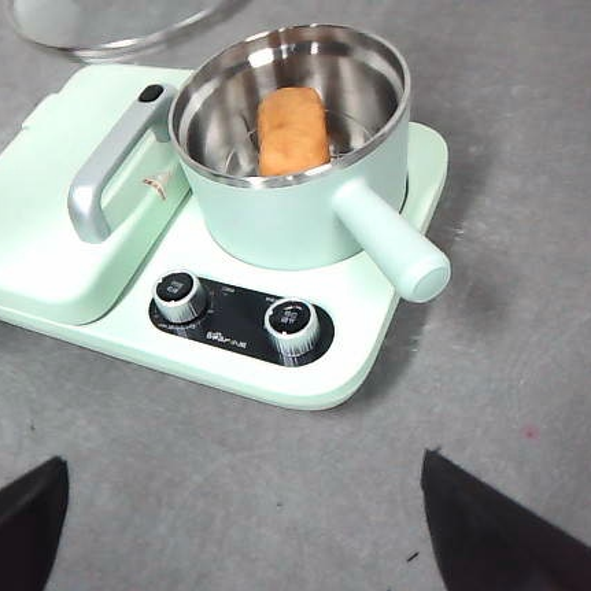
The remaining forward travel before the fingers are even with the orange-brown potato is 304 millimeters.
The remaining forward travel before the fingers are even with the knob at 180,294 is 287 millimeters.
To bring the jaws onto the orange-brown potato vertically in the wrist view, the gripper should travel 45 millimeters up.
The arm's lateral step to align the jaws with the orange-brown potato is 30 millimeters right.
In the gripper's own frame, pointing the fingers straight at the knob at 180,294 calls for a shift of 43 millimeters left and 56 millimeters down.
